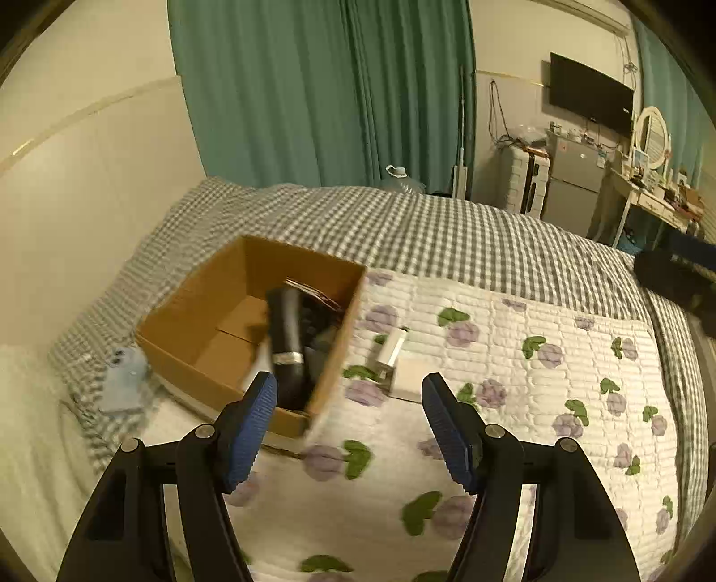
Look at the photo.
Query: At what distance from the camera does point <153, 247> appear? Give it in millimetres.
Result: From the lens, point <153, 247> is about 632 mm away.
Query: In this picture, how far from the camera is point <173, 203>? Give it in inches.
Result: The depth of point <173, 203> is 28.6 in.
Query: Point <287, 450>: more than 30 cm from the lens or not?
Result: No.
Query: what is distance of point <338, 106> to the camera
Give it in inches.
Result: The distance between the lens and point <338, 106> is 59.4 in.
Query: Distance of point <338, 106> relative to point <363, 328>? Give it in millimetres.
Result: In the real scene, point <363, 328> and point <338, 106> are separated by 1784 mm, point to point.
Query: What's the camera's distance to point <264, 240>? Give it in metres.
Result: In this image, the depth of point <264, 240> is roughly 0.355 m.
